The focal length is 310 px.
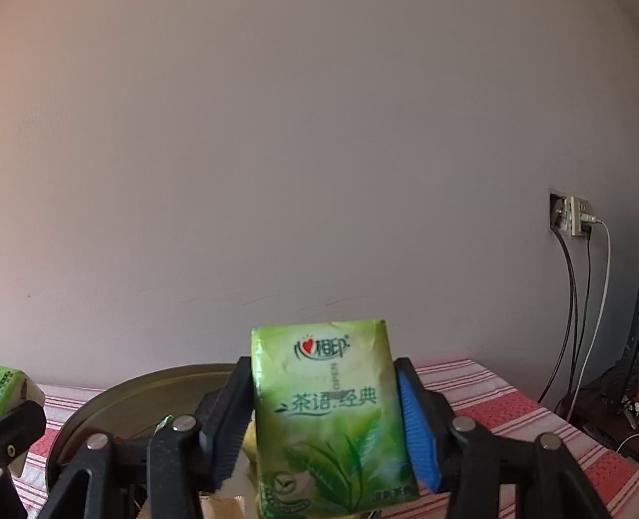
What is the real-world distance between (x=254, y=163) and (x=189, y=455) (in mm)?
317

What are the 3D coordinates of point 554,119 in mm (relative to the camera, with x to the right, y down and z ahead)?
(473, -299, 442)

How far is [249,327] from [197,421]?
0.285 m

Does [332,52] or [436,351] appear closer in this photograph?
[332,52]

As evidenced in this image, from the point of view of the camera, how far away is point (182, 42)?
0.290 meters

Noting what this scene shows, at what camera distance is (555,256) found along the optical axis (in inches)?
18.36

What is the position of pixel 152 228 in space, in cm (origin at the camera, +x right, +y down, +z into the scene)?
(-18.9, -3.8, 31.3)

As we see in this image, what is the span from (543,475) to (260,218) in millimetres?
334

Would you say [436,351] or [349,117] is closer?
[349,117]

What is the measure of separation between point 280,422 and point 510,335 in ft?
1.680

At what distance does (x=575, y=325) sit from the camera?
1.639 ft

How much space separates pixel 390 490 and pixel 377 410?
2.7 centimetres

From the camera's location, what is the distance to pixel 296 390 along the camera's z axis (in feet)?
0.302

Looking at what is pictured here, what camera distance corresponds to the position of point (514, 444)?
0.201ft

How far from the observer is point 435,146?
38.3 centimetres

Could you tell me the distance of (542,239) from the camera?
45.2 cm

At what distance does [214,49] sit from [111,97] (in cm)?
14.1

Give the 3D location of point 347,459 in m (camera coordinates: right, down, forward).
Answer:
(0.008, 0.061, 0.080)

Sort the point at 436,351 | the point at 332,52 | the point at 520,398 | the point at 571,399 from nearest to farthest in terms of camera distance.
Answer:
the point at 520,398 < the point at 332,52 < the point at 436,351 < the point at 571,399

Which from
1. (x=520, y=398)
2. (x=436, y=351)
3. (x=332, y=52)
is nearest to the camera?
(x=520, y=398)

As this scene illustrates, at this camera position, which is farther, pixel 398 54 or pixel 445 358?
pixel 445 358

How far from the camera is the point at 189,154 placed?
0.314 metres

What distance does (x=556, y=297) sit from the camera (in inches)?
18.88
